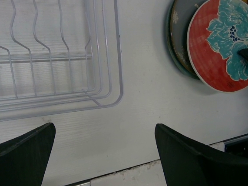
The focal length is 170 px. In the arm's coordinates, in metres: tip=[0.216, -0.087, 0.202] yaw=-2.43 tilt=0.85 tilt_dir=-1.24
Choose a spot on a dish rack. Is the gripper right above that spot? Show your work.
Dish rack: pixel (39, 64)
Going straight down, the gripper lands at: (70, 105)
Error right in the picture ≈ -0.052 m
Error up in the picture ≈ 0.073 m
Picture right, in the arm's axes = (cos(yaw), sin(yaw)) = (cos(-2.43), sin(-2.43)) = (-0.757, -0.653)
Picture up, in the arm's axes = (-sin(yaw), cos(yaw)) = (0.653, -0.757)
Move = error right × picture right + error up × picture up = -0.052 × (-0.757, -0.653) + 0.073 × (0.653, -0.757) = (0.087, -0.021) m
Target = tip + move = (0.216, -0.087) + (0.087, -0.021) = (0.303, -0.108) m
Length of the move = √(0.087² + (-0.021)²) = 0.089 m
Lined up (within 0.02 m)? 0.089 ≥ 0.02, so no
